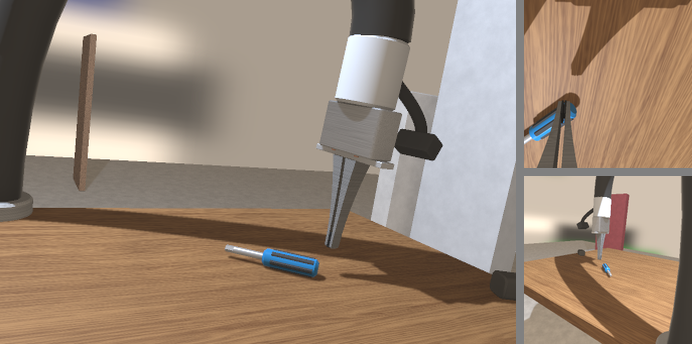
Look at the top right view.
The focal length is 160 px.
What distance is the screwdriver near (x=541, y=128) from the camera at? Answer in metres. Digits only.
0.165

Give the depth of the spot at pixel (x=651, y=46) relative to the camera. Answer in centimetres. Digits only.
15.7

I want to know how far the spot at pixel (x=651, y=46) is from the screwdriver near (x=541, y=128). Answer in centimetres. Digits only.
14.1

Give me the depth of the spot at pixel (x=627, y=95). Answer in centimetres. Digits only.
18.3

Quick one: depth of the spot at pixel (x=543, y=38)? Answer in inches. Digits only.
5.3

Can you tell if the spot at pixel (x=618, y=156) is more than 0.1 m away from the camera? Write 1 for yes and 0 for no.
1

